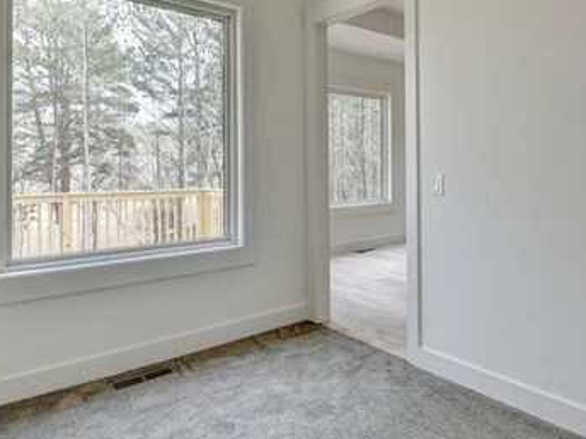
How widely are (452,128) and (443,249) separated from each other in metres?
0.67

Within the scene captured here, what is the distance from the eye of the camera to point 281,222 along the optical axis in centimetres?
349

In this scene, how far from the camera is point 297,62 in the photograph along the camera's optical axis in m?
3.42

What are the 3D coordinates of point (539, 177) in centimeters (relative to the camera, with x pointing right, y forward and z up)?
(114, 206, 20)

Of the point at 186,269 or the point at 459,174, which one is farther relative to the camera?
the point at 186,269

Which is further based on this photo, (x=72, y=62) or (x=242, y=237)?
(x=242, y=237)

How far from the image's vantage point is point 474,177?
92.4 inches

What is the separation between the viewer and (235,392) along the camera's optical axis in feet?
8.38

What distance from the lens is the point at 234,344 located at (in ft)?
10.6

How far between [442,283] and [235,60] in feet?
6.55

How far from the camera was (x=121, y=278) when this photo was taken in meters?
2.85

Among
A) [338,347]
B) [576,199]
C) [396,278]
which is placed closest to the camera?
[576,199]

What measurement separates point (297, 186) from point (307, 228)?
13.3 inches

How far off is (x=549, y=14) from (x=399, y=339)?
84.9 inches

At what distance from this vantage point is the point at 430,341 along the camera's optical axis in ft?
8.82

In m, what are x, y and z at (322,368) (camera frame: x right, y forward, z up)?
(0.19, 2.79, -0.84)

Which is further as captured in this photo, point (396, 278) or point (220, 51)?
point (396, 278)

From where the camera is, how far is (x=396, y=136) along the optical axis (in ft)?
22.6

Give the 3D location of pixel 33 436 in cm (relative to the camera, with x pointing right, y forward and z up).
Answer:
(-110, 224, -92)

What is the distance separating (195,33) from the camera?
310 cm

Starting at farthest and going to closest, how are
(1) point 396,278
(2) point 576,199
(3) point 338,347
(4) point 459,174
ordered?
(1) point 396,278 → (3) point 338,347 → (4) point 459,174 → (2) point 576,199

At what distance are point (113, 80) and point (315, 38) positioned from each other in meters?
1.44

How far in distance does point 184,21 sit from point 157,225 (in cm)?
135
